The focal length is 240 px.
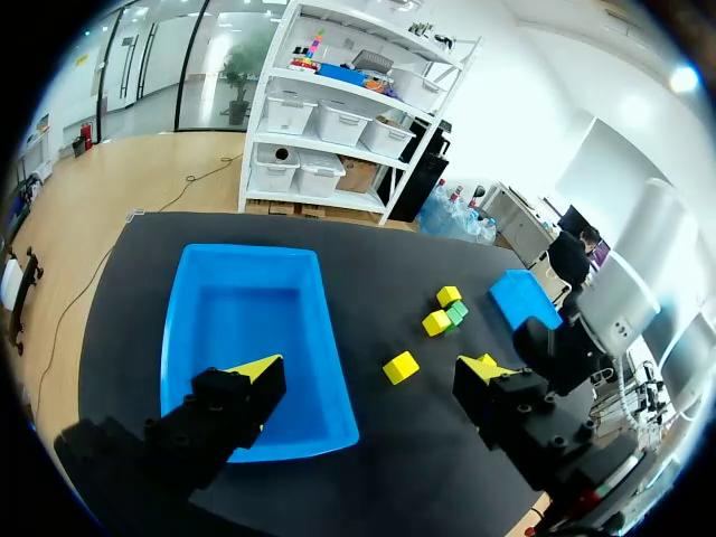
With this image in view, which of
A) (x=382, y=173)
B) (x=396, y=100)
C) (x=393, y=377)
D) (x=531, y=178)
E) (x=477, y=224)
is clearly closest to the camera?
(x=393, y=377)

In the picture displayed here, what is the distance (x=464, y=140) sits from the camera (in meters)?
2.005

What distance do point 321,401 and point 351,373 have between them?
0.189 feet

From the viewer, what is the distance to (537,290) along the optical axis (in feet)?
1.788

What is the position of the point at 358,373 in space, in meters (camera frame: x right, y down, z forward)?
(-0.013, 0.127, 0.281)

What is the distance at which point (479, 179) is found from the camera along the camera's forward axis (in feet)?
8.022

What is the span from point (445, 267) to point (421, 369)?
0.903 feet

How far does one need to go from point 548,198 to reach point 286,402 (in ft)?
13.855

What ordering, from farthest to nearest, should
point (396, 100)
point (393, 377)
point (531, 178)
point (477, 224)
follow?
point (531, 178) → point (477, 224) → point (396, 100) → point (393, 377)

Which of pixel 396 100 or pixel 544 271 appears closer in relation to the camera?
pixel 396 100

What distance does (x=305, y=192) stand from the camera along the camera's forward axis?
1491 millimetres

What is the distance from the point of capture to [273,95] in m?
1.000

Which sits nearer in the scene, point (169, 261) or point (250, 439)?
point (250, 439)

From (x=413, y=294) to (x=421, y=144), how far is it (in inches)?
54.90

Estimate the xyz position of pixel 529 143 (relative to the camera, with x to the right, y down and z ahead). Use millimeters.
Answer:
(2044, -1650, 2137)

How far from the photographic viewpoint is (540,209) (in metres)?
2.473

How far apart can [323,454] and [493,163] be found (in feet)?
9.869

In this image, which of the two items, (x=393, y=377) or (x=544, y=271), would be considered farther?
(x=544, y=271)

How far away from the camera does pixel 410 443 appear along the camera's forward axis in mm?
236

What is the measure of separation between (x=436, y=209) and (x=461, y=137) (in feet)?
3.017

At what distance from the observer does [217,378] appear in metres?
0.065

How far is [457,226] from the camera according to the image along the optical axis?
172.6 centimetres

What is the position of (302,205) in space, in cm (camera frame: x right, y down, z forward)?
(-47.7, -49.1, 160.1)
